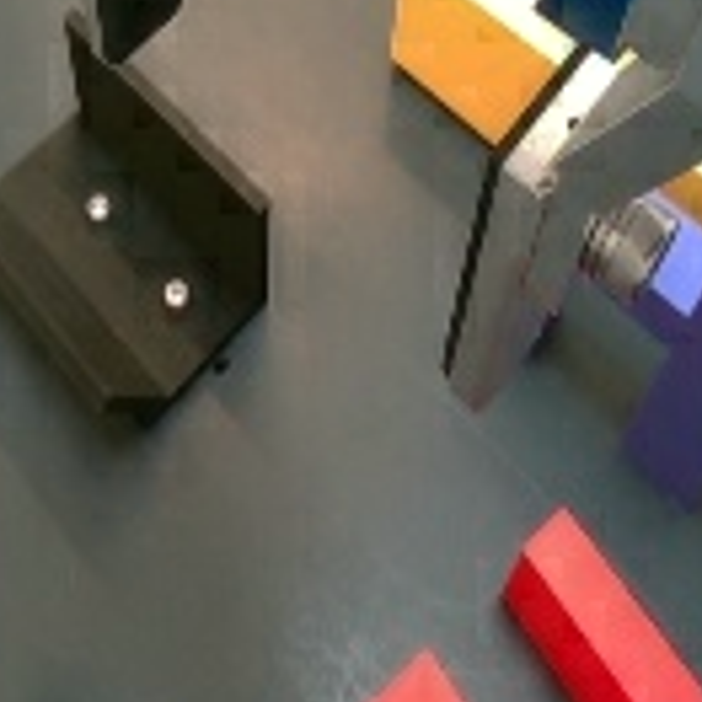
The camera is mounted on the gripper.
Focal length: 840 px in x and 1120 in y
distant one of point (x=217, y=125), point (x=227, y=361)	point (x=217, y=125)
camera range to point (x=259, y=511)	31.7 cm
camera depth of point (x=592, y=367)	36.1 cm
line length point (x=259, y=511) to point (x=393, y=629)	5.9 cm
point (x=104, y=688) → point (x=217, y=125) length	20.6 cm
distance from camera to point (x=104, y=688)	28.3 cm
